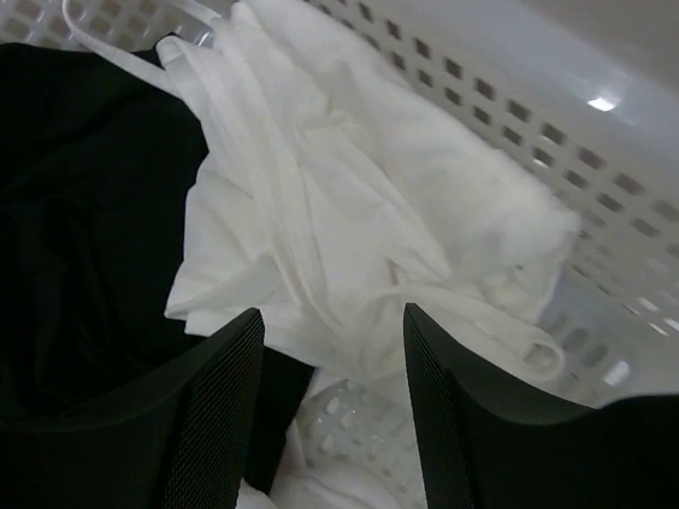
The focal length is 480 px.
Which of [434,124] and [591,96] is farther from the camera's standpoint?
[434,124]

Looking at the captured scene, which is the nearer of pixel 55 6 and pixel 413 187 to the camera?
pixel 413 187

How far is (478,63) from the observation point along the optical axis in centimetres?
12.7

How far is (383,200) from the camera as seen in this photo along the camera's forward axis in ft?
0.577

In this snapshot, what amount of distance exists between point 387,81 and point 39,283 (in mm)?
155

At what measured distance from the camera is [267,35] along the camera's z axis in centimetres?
17.7

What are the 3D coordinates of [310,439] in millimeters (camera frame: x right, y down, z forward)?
(-12, 79, 200)

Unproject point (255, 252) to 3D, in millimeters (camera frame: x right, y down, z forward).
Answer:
(-32, -1, 183)

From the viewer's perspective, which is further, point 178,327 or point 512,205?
point 178,327

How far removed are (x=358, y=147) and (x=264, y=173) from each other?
38 millimetres

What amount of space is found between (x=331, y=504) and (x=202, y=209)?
129 mm

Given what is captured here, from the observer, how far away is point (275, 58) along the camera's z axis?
17.8cm

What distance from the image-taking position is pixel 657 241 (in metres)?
0.137

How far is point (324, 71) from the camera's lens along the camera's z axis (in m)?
0.165

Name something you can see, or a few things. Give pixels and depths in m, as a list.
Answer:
- white perforated basket (539, 94): 0.120 m
- black garment (68, 203): 0.198 m

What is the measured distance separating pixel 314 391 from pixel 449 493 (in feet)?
0.387

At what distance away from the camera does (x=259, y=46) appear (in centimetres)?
18.0

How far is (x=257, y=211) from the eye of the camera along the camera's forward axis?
0.185m
